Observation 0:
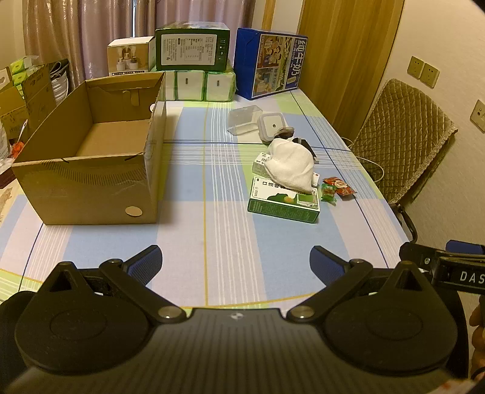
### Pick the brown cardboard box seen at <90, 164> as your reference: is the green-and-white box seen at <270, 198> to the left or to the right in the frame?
right

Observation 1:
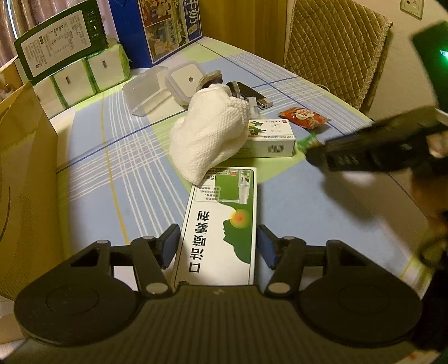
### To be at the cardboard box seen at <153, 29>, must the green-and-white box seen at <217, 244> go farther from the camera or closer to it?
farther

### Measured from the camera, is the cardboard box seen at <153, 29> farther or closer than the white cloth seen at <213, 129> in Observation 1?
farther

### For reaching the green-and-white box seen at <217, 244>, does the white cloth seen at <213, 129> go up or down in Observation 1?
down

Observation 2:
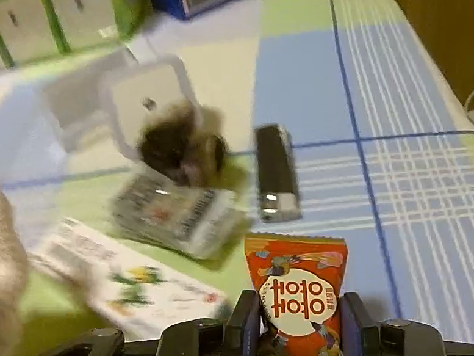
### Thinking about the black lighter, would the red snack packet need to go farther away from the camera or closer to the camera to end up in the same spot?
farther

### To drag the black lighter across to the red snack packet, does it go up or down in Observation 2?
down

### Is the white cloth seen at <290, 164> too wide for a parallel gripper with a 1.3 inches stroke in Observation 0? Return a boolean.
true

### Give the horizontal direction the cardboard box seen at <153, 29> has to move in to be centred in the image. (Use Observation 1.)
right

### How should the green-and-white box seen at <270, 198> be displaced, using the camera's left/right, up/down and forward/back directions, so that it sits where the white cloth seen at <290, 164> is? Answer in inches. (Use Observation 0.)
1.4 right, 2.2 up, 0.6 forward

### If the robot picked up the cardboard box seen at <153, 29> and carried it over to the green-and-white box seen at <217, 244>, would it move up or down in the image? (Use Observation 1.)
down

